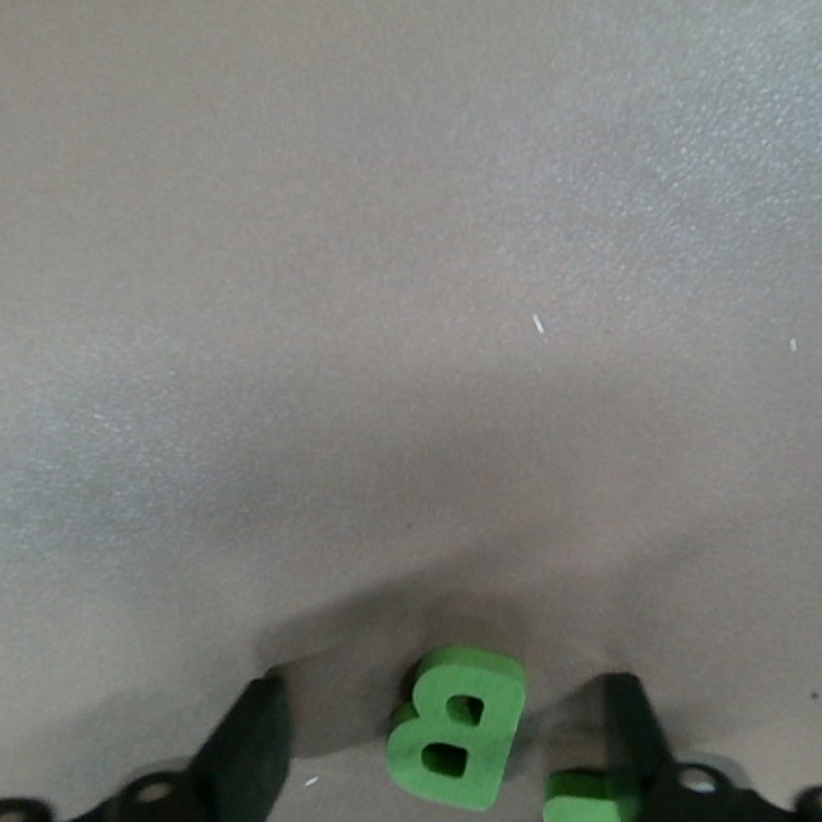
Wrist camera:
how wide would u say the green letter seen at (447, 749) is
2.4 centimeters.
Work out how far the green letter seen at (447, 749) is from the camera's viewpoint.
15.5 centimeters.
